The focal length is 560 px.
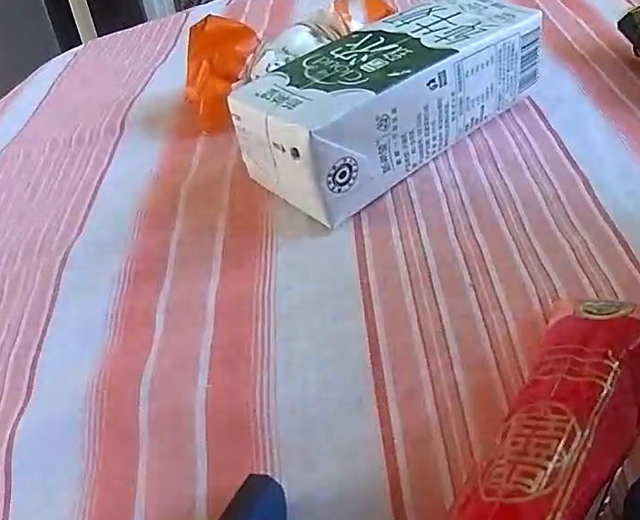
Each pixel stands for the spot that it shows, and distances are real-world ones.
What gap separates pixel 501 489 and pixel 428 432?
42mm

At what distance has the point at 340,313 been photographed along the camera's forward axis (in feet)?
0.503

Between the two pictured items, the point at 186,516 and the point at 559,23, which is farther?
the point at 559,23

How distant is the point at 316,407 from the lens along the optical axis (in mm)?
134

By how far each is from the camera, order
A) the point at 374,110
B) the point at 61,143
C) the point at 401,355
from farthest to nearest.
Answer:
1. the point at 61,143
2. the point at 374,110
3. the point at 401,355

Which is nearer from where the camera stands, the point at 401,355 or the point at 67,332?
the point at 401,355

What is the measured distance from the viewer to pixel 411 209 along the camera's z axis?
0.179 m

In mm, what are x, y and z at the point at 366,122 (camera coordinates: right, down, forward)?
(13, -42, 165)

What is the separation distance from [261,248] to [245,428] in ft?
0.210

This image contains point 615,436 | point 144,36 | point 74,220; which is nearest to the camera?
point 615,436

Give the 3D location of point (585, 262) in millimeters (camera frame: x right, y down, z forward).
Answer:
(76, 0, 149)

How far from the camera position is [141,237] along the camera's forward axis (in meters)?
0.197

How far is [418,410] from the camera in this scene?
0.127 metres

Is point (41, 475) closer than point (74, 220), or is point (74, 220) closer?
point (41, 475)

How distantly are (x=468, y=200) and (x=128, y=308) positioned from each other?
0.116 m

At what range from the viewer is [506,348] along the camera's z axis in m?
0.134

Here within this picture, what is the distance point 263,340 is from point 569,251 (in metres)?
0.093

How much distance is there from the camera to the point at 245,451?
0.422ft

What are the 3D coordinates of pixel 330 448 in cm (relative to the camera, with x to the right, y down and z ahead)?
(0.1, 4.3, 12.5)

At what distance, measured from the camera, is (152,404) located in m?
0.144

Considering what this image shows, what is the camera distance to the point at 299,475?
0.398 ft

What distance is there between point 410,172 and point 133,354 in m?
0.108

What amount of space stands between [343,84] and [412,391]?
3.79 inches
